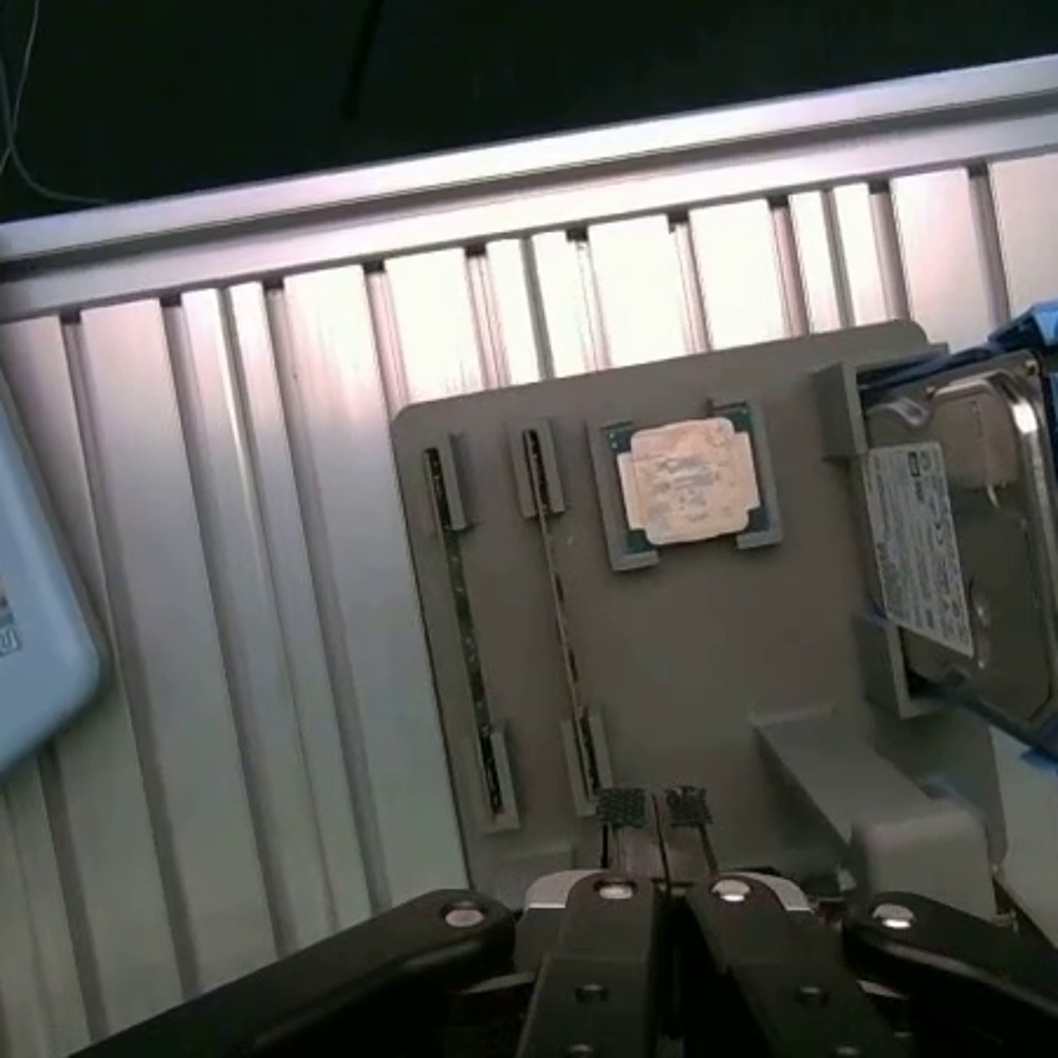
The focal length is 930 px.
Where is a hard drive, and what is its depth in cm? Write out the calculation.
Pixel: (1007, 531)
Edges: (995, 352), (1031, 744)
Span in pixels = sqrt((1031 - 995)^2 + (744 - 352)^2) = 394 px
Actual span ≈ 10.0 cm
Distance = focal length * actual span / span in pixels = 930 * 10.0 / 394 = 23.6 cm
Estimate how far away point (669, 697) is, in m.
0.354
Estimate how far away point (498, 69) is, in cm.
115.0
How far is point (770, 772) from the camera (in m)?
0.356
